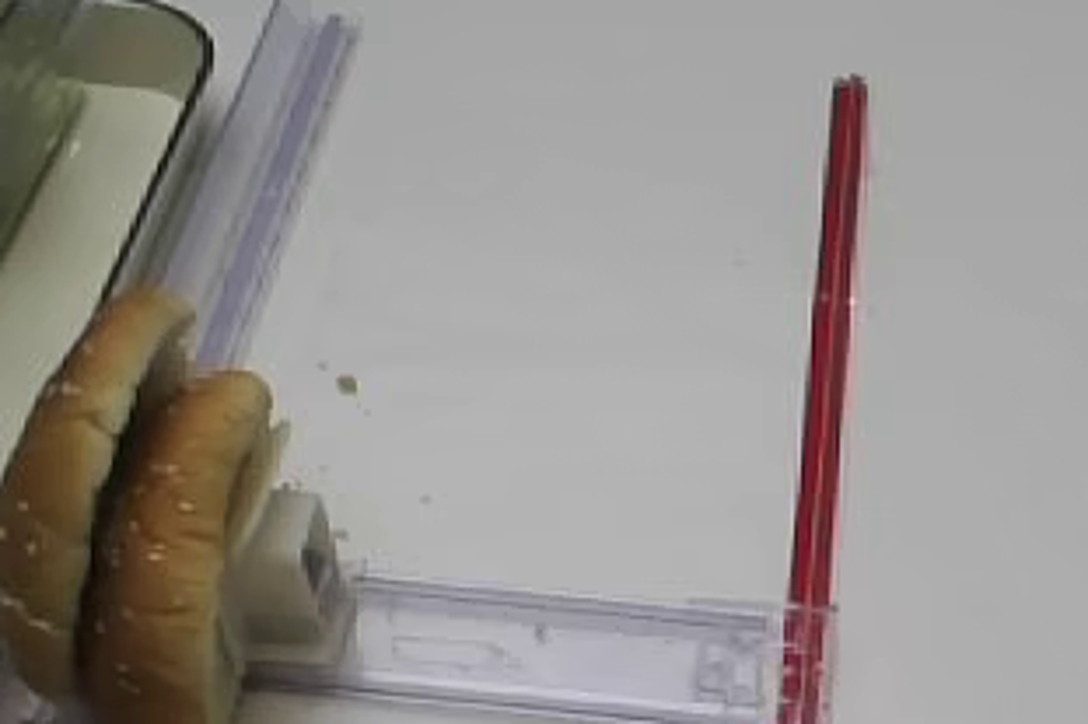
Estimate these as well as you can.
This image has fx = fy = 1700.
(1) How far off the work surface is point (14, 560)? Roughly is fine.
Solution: About 3 inches
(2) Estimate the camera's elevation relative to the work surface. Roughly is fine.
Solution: About 13 inches
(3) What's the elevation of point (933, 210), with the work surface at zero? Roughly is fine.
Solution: About 0 inches
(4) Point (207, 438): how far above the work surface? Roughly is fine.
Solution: About 3 inches
